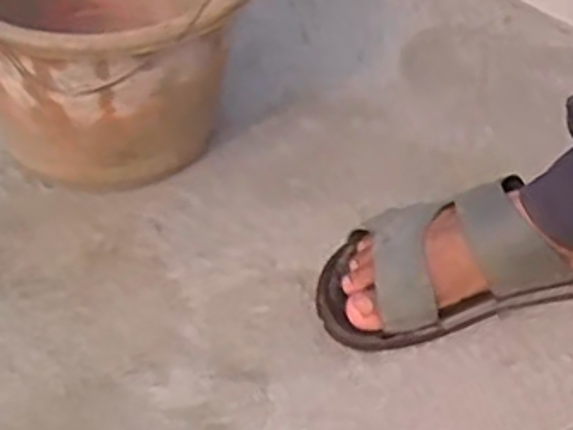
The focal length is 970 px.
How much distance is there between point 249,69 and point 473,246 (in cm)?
30.7

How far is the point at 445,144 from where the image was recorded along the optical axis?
33.95 inches

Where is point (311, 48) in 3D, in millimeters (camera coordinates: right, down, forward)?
(24, -162, 944)

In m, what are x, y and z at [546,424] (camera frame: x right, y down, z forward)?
(0.181, 0.145, 0.678)

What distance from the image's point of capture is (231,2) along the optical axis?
659 mm

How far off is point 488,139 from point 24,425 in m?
0.464

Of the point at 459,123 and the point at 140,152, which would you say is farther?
the point at 459,123

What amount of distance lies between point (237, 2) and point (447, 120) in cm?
29.2

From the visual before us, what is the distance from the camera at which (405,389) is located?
0.691 metres

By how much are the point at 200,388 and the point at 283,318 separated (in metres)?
0.085

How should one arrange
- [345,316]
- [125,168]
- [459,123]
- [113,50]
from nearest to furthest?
[113,50] < [345,316] < [125,168] < [459,123]

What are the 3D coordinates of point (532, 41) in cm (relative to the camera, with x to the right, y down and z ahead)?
(24.9, -17.5, 98.1)

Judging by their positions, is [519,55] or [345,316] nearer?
[345,316]

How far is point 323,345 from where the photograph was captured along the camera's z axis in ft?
2.326

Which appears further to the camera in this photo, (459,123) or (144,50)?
(459,123)

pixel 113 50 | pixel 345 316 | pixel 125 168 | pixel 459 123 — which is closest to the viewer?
pixel 113 50

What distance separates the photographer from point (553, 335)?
733 mm

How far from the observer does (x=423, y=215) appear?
0.750 meters

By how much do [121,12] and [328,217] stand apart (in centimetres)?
26.5

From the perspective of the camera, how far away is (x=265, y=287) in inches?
29.33

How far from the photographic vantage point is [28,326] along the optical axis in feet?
2.320

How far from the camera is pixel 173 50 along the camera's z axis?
66.1cm

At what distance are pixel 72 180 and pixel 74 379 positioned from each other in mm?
182
